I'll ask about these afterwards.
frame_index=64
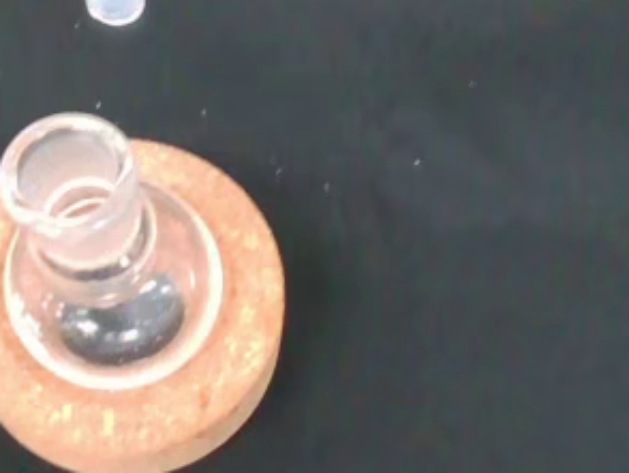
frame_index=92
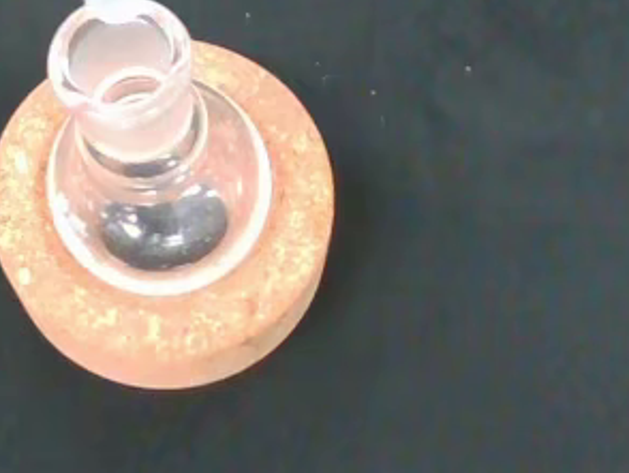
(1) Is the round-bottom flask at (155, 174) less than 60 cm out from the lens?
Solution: Yes.
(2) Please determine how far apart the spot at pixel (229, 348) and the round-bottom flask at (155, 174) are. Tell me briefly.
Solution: It comes to 4 cm.
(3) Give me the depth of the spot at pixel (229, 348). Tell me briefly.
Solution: Looks like 29 cm.
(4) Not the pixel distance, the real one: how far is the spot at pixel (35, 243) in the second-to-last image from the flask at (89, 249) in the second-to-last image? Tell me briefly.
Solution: Just about 1 cm.
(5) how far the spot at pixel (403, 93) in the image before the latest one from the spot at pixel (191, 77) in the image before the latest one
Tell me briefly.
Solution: It comes to 6 cm.
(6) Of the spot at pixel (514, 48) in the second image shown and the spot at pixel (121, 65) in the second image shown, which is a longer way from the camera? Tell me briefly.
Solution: That's the spot at pixel (514, 48) in the second image shown.
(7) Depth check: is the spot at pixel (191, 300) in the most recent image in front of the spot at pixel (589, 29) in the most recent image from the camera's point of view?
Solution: Yes.
